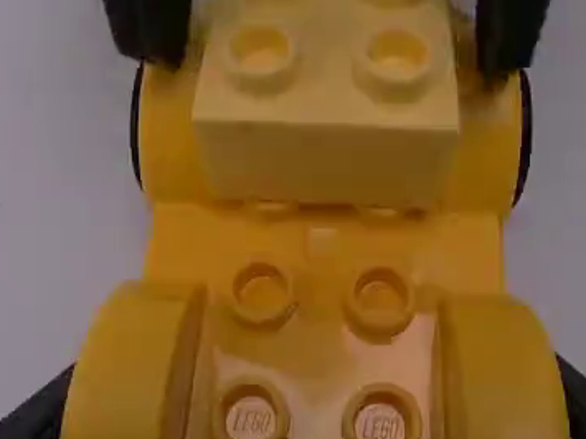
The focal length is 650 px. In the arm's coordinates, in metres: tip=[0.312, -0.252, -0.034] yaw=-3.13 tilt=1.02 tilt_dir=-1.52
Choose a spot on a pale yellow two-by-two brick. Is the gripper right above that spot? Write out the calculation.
Pale yellow two-by-two brick: pixel (327, 149)
Going straight down, the gripper lands at: (316, 386)
Offset right in the picture: about 0.003 m
Offset up in the picture: about 0.025 m
Picture right, in the arm's axes = (cos(yaw), sin(yaw)) = (cos(-3.13), sin(-3.13)) = (-1.000, -0.012)
Picture up, in the arm's axes = (-sin(yaw), cos(yaw)) = (0.012, -1.000)
Move = offset right * picture right + offset up * picture up = 0.003 * (-1.000, -0.012) + 0.025 * (0.012, -1.000) = (-0.003, -0.025) m
Target = tip + move = (0.312, -0.252) + (-0.003, -0.025) = (0.309, -0.277) m
Distance to move = sqrt((-0.003)^2 + (-0.025)^2) = 0.025 m
Lined up (within 0.02 m)? 0.025 >= 0.02, so no
